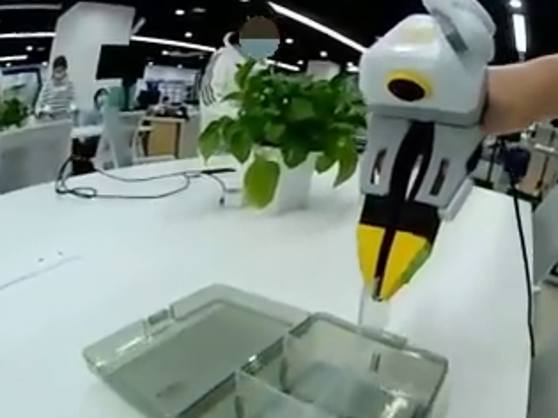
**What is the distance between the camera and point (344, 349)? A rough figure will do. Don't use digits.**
Twenty-nine centimetres

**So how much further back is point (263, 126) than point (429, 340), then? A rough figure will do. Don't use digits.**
Thirty-six centimetres

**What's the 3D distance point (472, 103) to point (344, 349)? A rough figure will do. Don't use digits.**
Twenty-one centimetres

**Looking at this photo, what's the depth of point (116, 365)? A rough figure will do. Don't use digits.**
Twenty-five centimetres

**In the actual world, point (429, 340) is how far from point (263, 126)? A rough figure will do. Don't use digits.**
Fifty centimetres

